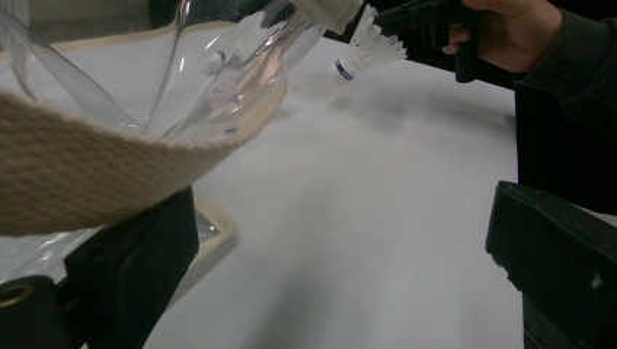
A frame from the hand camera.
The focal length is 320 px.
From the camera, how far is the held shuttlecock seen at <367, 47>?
That's 0.330 m.
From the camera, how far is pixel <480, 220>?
That's 0.241 m.
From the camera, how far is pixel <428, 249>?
That's 0.208 m.
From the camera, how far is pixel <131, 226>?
That's 0.061 m.
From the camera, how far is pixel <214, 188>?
That's 0.219 m.
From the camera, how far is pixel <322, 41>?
That's 0.565 m.
